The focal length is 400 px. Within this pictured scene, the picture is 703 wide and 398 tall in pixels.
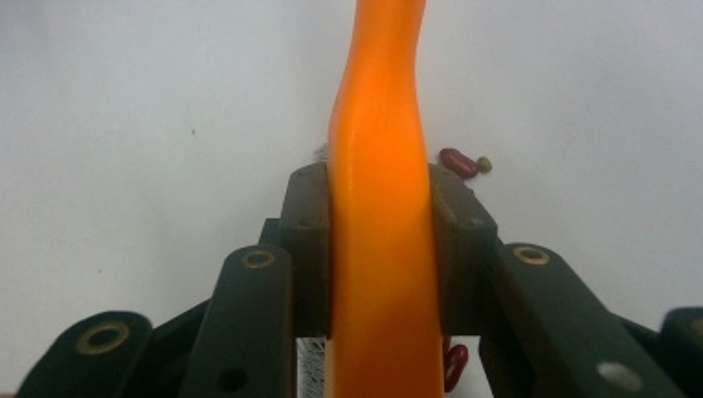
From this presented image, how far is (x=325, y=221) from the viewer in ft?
0.260

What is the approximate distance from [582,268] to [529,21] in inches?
4.08

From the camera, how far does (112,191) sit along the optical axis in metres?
0.168

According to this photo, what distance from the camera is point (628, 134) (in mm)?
151

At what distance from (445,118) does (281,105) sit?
6.8 centimetres

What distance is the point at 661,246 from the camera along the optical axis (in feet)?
0.454

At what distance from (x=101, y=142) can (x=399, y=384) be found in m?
0.167

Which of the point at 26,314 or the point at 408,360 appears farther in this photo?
the point at 26,314

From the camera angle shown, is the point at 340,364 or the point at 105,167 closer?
the point at 340,364

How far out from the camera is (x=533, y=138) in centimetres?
15.4

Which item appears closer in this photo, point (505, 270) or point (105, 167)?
point (505, 270)

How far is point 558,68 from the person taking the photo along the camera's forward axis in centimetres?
16.2

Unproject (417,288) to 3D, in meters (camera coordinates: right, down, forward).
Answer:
(0.013, 0.019, 0.082)

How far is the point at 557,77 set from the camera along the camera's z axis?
0.161 metres

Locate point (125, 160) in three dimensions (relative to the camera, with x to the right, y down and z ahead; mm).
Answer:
(-99, -17, 171)

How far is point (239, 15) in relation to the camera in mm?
187

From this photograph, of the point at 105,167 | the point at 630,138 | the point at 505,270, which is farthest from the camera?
the point at 105,167

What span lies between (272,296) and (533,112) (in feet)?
0.443

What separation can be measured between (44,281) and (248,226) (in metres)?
0.089

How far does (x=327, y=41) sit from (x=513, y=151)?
9.2cm

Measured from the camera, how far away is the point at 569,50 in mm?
164

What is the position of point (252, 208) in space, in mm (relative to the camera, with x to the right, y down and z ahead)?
(-40, 4, 159)

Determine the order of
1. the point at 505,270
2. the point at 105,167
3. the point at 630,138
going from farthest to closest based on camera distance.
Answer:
the point at 105,167
the point at 630,138
the point at 505,270
